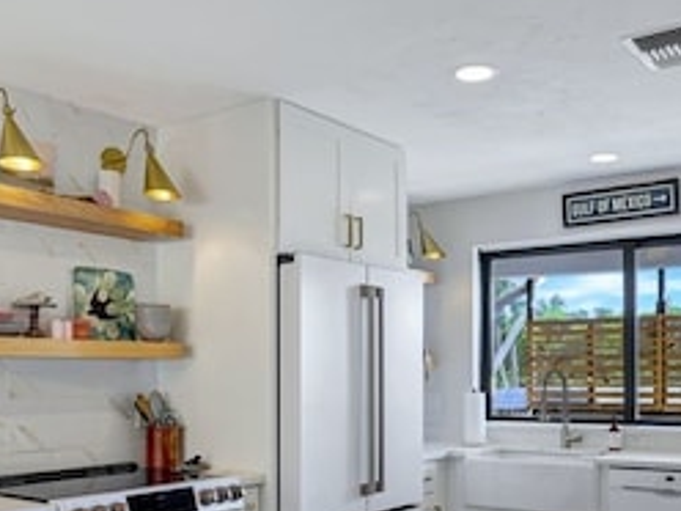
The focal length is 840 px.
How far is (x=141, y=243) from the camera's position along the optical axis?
382 cm

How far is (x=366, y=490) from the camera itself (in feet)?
11.6

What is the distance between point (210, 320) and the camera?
11.9 feet

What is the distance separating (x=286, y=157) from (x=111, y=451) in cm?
145

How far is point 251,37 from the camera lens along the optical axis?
291 cm

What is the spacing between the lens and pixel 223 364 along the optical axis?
3551 mm

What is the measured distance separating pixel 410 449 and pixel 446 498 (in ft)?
2.31

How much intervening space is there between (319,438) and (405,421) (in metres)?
0.62

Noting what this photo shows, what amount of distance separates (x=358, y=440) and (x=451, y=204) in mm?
2185

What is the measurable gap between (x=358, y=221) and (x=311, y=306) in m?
0.61

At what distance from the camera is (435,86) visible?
3323 millimetres

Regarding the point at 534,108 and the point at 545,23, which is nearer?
the point at 545,23

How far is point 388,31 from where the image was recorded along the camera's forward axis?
2.84 meters

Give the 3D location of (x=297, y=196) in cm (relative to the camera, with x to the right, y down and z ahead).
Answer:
(-17, -23, 356)

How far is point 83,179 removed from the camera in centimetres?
365

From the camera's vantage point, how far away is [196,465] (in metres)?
3.48

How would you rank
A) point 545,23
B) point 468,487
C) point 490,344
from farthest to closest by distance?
point 490,344 > point 468,487 > point 545,23

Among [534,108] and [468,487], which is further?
[468,487]

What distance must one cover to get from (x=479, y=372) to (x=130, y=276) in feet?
7.63

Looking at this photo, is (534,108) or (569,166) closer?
(534,108)

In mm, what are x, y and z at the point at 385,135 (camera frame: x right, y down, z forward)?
(220, -529, 3997)

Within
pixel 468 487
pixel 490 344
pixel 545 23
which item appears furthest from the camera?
pixel 490 344

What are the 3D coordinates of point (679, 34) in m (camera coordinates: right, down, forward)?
(1.11, -0.71, 2.82)
